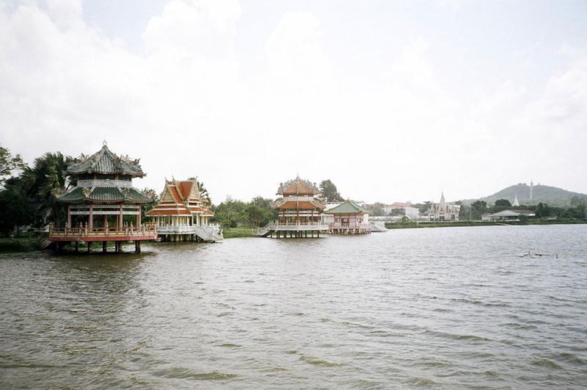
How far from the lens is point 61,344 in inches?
434

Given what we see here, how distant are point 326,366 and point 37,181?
40846mm

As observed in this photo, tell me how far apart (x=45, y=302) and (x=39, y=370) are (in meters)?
7.56

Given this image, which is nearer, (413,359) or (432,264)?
(413,359)

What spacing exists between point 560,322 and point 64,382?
44.5ft

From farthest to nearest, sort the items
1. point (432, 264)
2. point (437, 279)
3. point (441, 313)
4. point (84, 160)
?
point (84, 160), point (432, 264), point (437, 279), point (441, 313)

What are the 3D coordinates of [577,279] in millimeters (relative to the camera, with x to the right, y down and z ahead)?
(14231, 4234, 22250)

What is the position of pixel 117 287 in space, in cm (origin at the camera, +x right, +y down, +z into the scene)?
(-757, 398, 1911)

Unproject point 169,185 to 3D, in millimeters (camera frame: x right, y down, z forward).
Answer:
(-13472, -1033, 48031)

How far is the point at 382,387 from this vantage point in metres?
8.62

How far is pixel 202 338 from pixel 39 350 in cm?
380

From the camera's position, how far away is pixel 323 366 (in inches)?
381

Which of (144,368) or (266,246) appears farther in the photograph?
(266,246)

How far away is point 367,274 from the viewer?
24.5m

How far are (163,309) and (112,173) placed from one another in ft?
72.3

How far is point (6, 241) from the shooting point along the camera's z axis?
34.7 meters

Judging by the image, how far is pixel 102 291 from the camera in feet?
59.8

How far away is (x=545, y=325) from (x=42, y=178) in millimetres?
42631

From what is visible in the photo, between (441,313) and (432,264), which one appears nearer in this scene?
(441,313)

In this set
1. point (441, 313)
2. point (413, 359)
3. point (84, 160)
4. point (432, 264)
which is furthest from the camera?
point (84, 160)

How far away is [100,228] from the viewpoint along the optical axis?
32.2 m

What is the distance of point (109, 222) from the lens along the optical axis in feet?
143

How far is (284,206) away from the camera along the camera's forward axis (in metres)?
59.2
